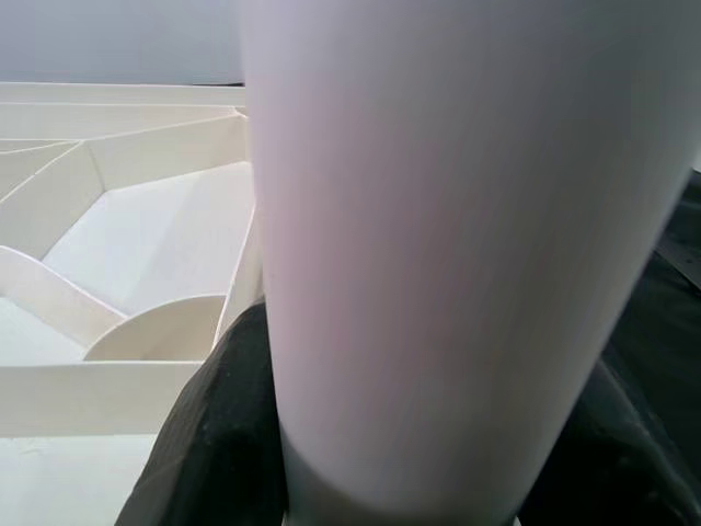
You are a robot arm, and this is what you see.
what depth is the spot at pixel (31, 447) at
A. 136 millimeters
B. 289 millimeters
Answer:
A.
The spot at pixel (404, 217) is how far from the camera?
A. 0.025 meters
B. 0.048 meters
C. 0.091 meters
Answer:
B.
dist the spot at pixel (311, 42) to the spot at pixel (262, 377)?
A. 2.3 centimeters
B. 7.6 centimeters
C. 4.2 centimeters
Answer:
C.
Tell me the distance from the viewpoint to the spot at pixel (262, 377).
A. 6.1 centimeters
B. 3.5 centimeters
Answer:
A.
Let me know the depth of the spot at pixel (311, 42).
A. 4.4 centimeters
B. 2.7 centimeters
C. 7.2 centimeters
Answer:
A.
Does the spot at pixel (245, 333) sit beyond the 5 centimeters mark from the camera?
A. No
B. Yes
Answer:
B.
